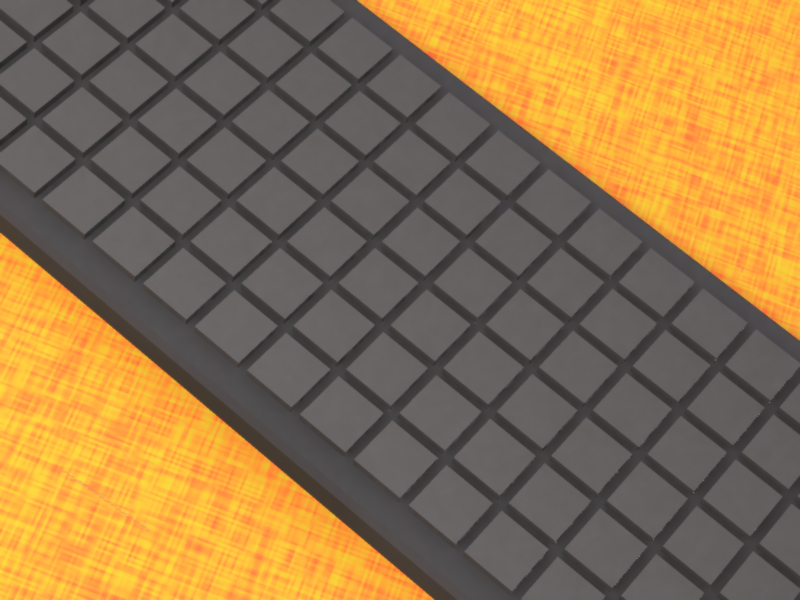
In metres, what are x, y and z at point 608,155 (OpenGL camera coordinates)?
(0.064, 0.044, -0.604)

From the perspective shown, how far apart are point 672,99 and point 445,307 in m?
0.120

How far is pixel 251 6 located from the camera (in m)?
0.590

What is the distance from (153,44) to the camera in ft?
1.894

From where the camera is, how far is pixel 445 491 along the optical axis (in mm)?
521

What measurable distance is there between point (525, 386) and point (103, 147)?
0.138 m

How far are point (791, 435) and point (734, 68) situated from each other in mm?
139

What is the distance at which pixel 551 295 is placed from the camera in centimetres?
55.6

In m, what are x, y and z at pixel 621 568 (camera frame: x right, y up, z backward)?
(0.058, -0.070, -0.518)

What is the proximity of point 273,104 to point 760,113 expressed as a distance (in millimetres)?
158

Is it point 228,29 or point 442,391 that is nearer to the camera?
point 442,391

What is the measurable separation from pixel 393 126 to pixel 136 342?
100 millimetres

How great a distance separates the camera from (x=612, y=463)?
0.533m

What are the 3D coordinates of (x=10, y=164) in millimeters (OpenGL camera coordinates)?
(-108, 38, -550)

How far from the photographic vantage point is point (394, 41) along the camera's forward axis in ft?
1.953

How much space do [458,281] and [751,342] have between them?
0.085 metres

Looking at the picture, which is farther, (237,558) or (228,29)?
(228,29)

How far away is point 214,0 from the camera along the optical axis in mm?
589

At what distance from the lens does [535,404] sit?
1.765ft

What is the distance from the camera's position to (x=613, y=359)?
0.552 m
